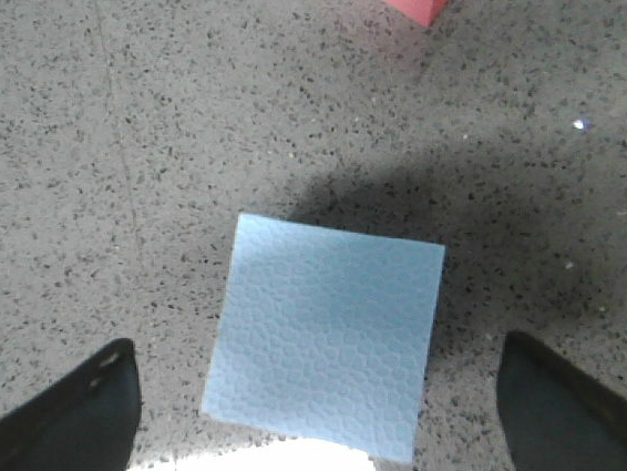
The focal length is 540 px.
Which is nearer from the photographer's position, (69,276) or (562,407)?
(562,407)

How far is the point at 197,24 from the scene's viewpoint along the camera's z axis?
0.753ft

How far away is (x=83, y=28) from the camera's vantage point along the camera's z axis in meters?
0.236

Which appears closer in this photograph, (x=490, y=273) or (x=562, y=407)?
(x=562, y=407)

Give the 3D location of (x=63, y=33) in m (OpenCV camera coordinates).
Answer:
(-0.107, -0.087, 0.236)

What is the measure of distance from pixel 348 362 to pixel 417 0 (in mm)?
136

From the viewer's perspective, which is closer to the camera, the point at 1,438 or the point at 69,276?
the point at 1,438

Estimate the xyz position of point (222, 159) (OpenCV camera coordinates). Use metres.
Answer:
(-0.037, -0.031, 0.223)

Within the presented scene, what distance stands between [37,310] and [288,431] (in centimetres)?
13.2

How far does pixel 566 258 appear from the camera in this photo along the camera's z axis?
0.204 metres

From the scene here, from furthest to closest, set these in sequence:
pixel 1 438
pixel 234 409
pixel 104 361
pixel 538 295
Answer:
pixel 538 295 > pixel 234 409 > pixel 104 361 > pixel 1 438

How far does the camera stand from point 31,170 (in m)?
0.233

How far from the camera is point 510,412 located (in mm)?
112

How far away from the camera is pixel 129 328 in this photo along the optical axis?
0.222 m

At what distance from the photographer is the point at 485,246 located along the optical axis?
208mm

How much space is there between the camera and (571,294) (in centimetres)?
20.3

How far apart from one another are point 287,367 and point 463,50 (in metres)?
0.143

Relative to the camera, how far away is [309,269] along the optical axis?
0.156 meters

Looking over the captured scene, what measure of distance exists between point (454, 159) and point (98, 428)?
0.161 metres

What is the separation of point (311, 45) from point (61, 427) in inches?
7.03

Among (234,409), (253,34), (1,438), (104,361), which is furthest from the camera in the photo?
(253,34)

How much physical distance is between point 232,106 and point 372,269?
107mm

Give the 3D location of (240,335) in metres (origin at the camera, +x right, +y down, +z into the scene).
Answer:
(-0.021, 0.028, 0.156)
